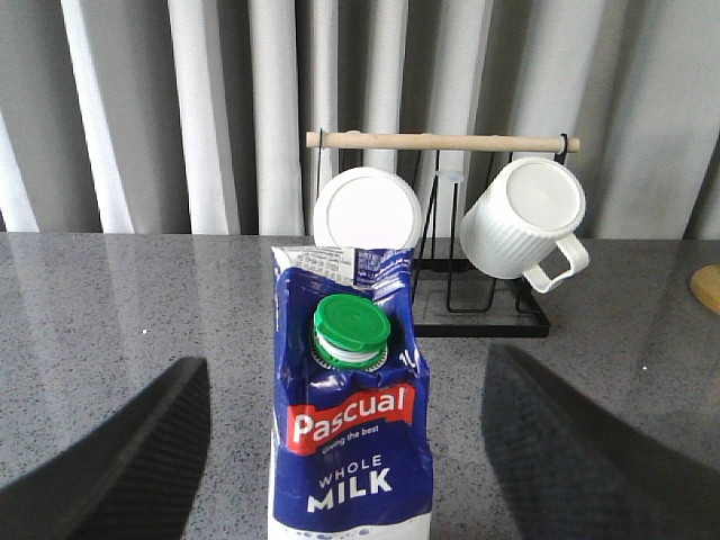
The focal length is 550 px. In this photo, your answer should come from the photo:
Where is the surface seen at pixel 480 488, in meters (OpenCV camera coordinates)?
(0.082, 0.164, 0.379)

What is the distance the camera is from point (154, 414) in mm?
88

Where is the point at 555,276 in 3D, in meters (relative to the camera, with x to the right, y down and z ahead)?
(0.179, 0.026, 0.510)

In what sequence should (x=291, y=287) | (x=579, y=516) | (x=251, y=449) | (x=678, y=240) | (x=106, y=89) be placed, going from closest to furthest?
(x=579, y=516) < (x=291, y=287) < (x=251, y=449) < (x=106, y=89) < (x=678, y=240)

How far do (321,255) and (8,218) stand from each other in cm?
59.4

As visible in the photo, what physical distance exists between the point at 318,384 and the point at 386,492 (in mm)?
62

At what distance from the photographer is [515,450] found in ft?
0.326

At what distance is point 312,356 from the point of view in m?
0.213

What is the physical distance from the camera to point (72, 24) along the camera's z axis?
0.568 metres

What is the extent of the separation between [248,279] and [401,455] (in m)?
0.400

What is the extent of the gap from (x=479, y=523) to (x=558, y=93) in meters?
0.445

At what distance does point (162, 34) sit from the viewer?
2.016 feet

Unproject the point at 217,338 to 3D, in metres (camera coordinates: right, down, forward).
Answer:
(-0.131, 0.083, 0.510)

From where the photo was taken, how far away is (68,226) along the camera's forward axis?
27.27 inches

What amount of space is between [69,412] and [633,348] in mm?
491

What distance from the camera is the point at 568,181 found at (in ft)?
1.505

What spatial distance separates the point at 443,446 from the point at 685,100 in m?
0.494

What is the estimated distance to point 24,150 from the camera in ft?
2.060

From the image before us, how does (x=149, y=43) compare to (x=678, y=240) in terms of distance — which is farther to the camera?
(x=678, y=240)

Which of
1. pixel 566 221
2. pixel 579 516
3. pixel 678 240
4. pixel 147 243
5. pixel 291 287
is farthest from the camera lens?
pixel 678 240

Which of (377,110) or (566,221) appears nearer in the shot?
(566,221)

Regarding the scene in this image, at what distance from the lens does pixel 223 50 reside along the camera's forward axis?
0.602 m

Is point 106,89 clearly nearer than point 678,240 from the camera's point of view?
Yes
